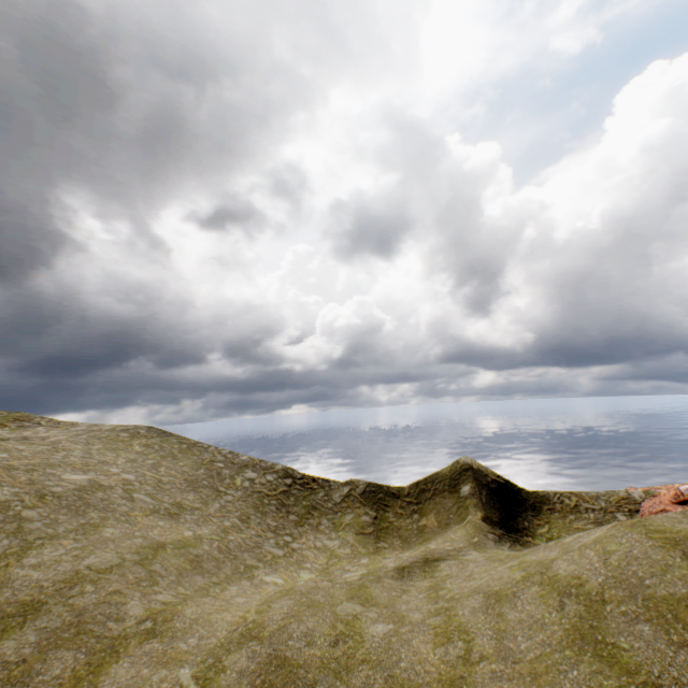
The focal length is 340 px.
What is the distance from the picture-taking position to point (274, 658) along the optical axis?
8914 millimetres

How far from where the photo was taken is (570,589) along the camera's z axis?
9.13 metres

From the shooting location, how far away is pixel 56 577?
37.9ft

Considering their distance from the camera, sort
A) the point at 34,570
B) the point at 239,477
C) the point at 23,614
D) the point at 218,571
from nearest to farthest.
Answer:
the point at 23,614
the point at 34,570
the point at 218,571
the point at 239,477

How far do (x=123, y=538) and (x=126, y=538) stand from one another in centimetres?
14

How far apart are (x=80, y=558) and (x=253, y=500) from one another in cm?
1504

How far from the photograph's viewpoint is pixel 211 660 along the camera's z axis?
8.90 metres

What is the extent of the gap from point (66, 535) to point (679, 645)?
19623 mm

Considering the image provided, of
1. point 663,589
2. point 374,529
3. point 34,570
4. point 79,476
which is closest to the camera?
point 663,589

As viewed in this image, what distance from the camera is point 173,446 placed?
31.6 m

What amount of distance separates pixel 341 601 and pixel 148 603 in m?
6.45

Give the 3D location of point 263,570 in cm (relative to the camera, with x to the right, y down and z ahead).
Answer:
(-415, 1174, 1784)

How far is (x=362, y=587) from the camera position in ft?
45.3

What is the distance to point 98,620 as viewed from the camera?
10281 mm

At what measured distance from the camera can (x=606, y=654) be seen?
7.32 metres

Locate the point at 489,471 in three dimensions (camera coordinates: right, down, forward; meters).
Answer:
(12.38, 10.83, 29.23)

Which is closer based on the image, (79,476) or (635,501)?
(79,476)

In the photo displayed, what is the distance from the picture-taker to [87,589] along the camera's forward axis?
1134 centimetres

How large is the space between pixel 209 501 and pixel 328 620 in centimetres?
1648

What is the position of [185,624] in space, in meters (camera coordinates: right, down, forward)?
(-4.89, 8.63, 10.60)

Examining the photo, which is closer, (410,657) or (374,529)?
(410,657)

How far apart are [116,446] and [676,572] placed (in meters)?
33.6

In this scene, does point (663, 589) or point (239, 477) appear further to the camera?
point (239, 477)
